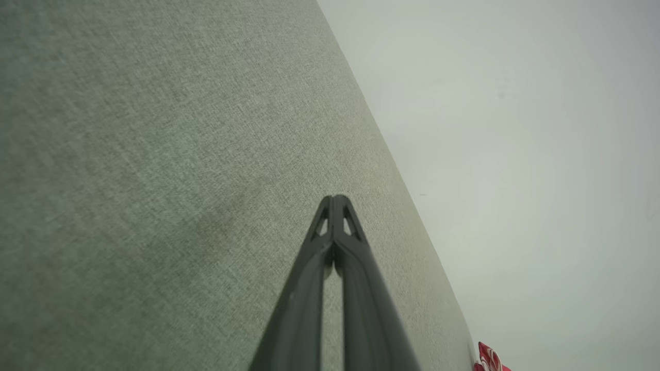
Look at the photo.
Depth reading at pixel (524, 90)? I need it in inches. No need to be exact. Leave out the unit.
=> 16
